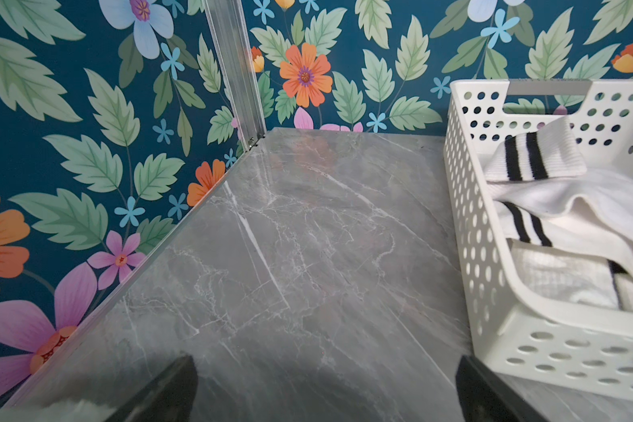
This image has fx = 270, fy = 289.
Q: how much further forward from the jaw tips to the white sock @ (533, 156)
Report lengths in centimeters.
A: about 18.8 centimeters
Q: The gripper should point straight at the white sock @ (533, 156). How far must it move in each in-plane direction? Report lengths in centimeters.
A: right by 19.0 centimeters, then up by 2.1 centimeters
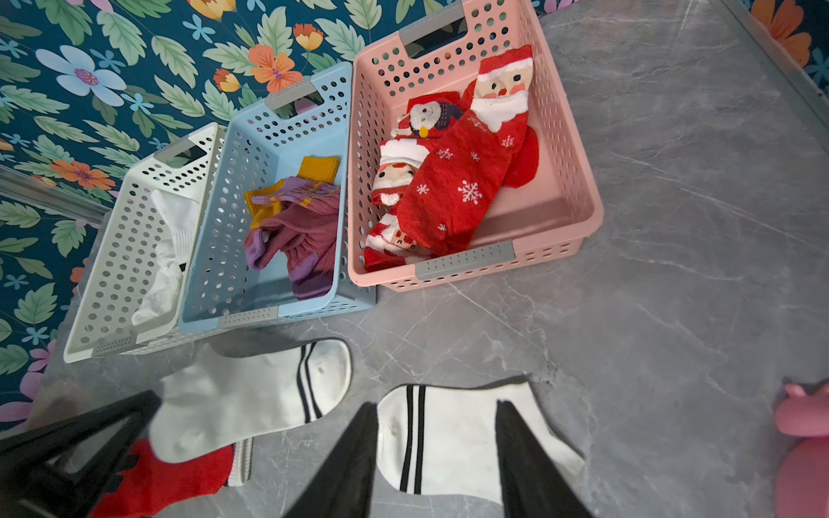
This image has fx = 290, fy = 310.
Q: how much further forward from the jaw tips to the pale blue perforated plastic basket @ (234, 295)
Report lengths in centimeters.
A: about 24.8 centimeters
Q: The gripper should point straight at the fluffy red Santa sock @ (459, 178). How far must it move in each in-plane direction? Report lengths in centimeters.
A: right by 2.9 centimeters, then up by 1.9 centimeters
